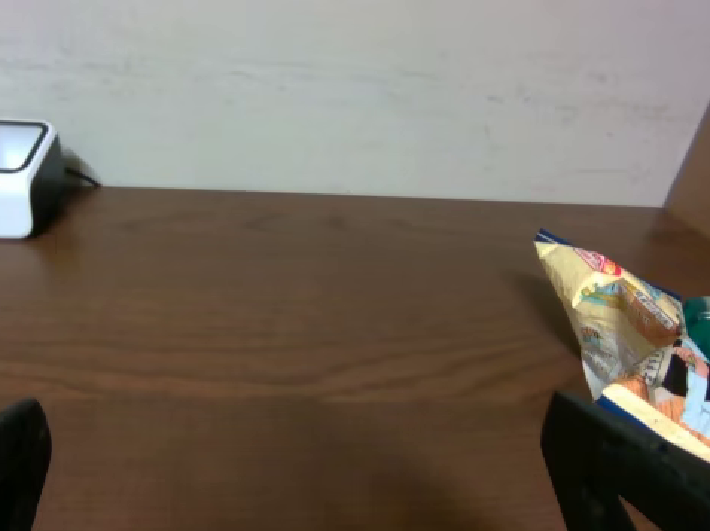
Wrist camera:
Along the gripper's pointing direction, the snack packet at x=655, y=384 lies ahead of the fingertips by 13.3 cm.
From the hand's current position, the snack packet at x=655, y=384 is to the right.
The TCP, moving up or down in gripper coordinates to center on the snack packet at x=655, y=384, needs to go 9.0 cm down.
